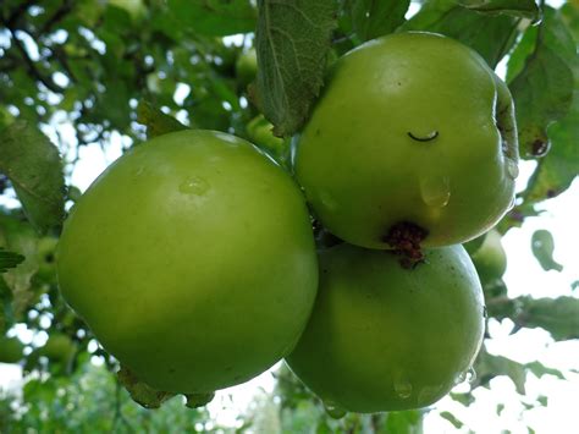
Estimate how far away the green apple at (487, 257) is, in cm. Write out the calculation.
Opposite edges: (484, 237), (501, 277)
True size ≈ 2.7 cm
Apparent size = √((501 - 484)² + (277 - 237)²) = 43 px
Focal length ≈ 590 px
Distance = focal length · true size / apparent size = 590 · 2.7 / 43 = 37.0 cm
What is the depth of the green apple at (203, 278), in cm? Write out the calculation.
Opposite edges: (185, 130), (185, 395)
True size ≈ 6.7 cm
Apparent size = 395 - 130 = 265 px
Distance = focal length · true size / apparent size = 590 · 6.7 / 265 = 14.9 cm
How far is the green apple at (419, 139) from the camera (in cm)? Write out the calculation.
Opposite edges: (294, 146), (519, 146)
True size ≈ 6.0 cm
Apparent size = 519 - 294 = 225 px
Distance = focal length · true size / apparent size = 590 · 6.0 / 225 = 15.7 cm
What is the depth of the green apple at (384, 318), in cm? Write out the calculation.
Opposite edges: (286, 356), (477, 355)
True size ≈ 5.9 cm
Apparent size = √((477 - 286)² + (356 - 355)²) = 191 px
Distance = focal length · true size / apparent size = 590 · 5.9 / 191 = 18.2 cm
